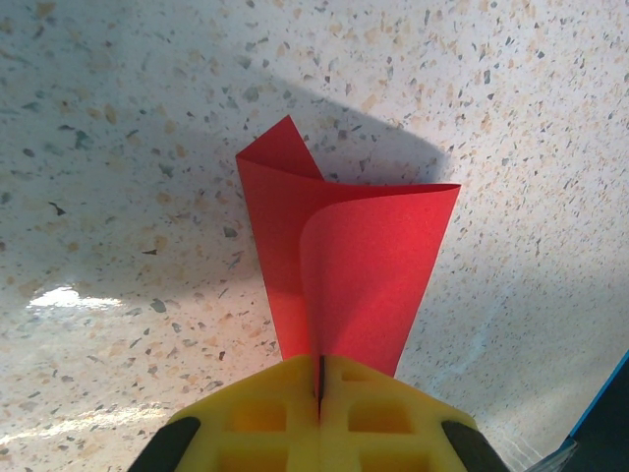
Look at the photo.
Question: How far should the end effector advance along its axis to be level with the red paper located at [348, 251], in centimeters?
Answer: Approx. 4 centimeters

